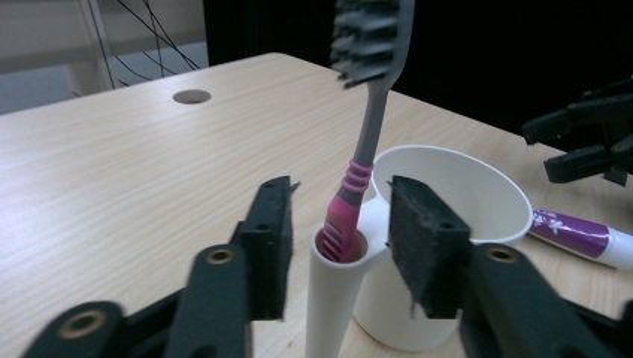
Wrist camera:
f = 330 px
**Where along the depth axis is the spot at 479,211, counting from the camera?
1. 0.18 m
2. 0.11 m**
1

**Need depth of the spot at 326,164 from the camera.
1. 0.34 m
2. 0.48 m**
1

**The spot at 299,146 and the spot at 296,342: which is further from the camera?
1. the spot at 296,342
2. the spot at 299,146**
2

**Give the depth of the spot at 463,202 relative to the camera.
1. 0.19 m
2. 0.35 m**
1

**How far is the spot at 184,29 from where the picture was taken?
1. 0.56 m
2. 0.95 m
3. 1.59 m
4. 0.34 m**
3

